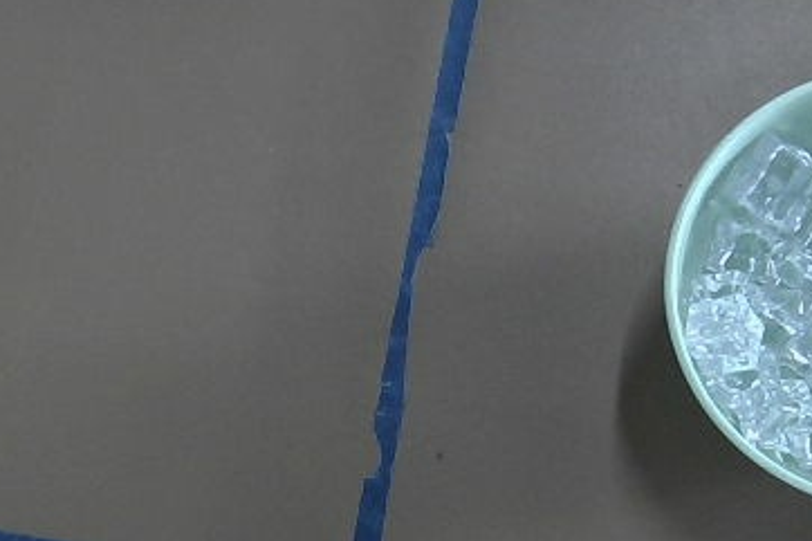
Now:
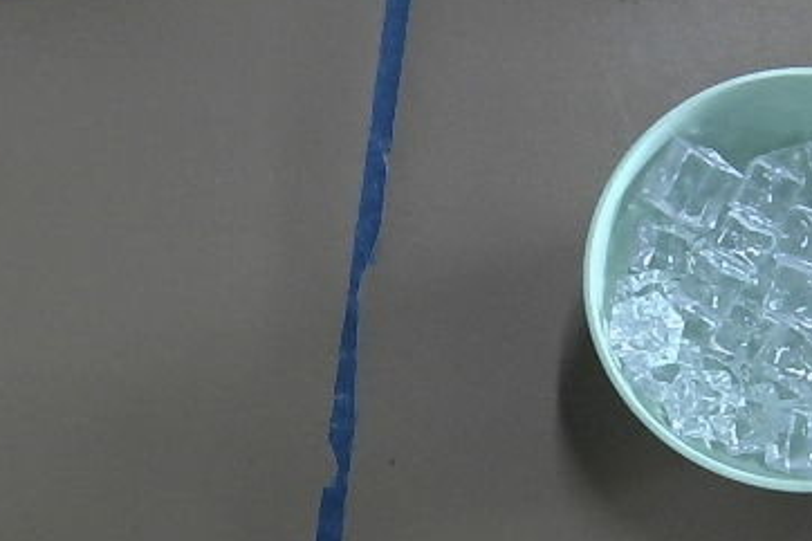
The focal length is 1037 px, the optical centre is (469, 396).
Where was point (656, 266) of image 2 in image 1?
[734, 266]
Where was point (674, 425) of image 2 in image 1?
[748, 434]
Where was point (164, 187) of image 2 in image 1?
[213, 153]
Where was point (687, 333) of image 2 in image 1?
[765, 339]
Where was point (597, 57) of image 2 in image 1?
[677, 45]
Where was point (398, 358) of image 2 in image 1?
[451, 347]
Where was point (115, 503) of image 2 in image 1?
[144, 482]
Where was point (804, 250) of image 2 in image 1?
out of view
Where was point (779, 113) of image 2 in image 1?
out of view
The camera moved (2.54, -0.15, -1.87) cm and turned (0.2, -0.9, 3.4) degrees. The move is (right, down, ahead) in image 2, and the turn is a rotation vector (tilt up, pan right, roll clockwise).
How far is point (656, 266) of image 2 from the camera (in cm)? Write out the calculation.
Same point in image 1: (734, 266)
Lens distortion: small
With the camera's turn undone = (734, 266) rotated by (-0.2, 0.9, -3.4) degrees = (743, 253)
Parallax in x = 743 - 656 = 87 px
Pixels from centre = 743 - 469 = 274 px
Depth = (focal length × move right - pixels from centre × move ahead) / parallax = (1037 × 2.54 - 274 × (-1.87)) / 87 = (2633.98 - (-512.38)) / 87 = 3146.36 / 87 = 36.2 cm
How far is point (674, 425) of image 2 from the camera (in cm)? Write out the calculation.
Same point in image 1: (748, 434)
Lens distortion: small
With the camera's turn undone = (748, 434) rotated by (-0.2, 0.9, -3.4) degrees = (767, 421)
Parallax in x = 767 - 674 = 93 px
Pixels from centre = 767 - 469 = 298 px
Depth = (focal length × move right - pixels from centre × move ahead) / parallax = (1037 × 2.54 - 298 × (-1.87)) / 93 = (2633.98 - (-557.26)) / 93 = 3191.24 / 93 = 34.3 cm
